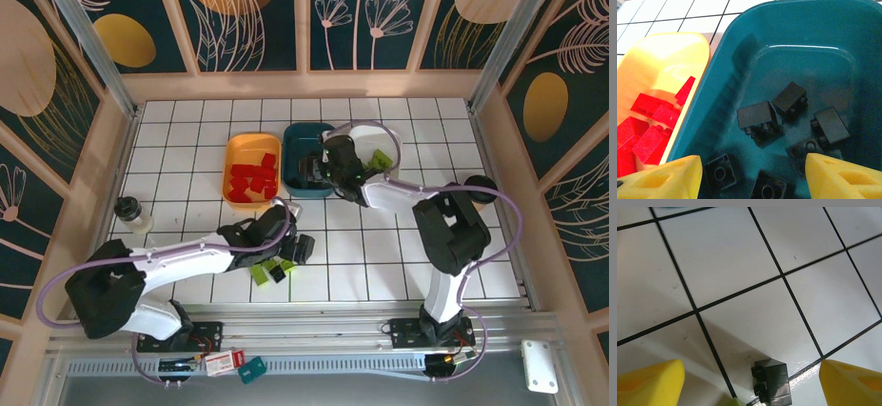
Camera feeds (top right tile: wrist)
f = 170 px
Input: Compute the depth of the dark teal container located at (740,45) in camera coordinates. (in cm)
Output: 21.6 cm.
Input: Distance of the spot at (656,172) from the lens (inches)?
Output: 2.8 in.
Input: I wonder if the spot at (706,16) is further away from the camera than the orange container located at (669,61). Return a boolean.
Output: True
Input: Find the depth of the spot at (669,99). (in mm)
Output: 269 mm.
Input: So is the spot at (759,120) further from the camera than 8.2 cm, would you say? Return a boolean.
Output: True
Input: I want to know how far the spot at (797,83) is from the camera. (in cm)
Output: 21.0 cm.
